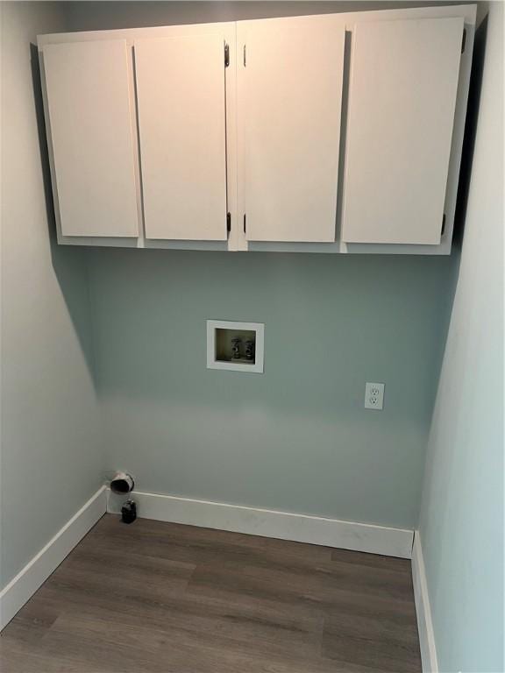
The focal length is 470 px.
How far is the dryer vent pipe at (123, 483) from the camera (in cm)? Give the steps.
Opposite edges: (109, 484), (134, 484)
Real span ≈ 12.8 cm
Apparent span = 134 - 109 = 25 px
Distance = focal length × real span / apparent span = 470 × 12.8 / 25 = 240.6 cm
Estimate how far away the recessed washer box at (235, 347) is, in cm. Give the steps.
Opposite edges: (206, 347), (264, 346)
Real span ≈ 25.9 cm
Apparent span = √((264 - 206)² + (347 - 346)²) = 58 px
Distance = focal length × real span / apparent span = 470 × 25.9 / 58 = 209.9 cm
